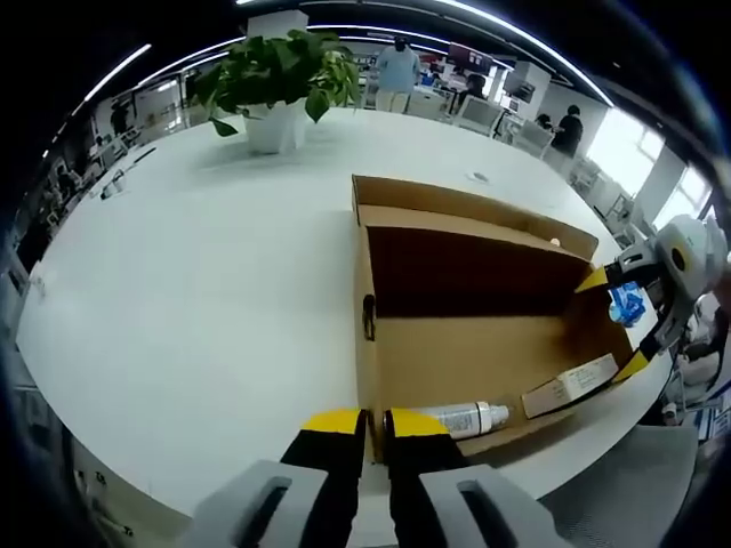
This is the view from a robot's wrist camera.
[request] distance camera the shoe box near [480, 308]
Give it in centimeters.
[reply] 25.3 cm.
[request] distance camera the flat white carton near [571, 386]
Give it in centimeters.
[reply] 14.3 cm.
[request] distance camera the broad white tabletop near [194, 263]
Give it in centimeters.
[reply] 23.7 cm.
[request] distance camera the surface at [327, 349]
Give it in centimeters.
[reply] 20.7 cm.
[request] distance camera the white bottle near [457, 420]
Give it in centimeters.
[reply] 15.5 cm.
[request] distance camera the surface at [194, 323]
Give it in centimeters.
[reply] 19.6 cm.
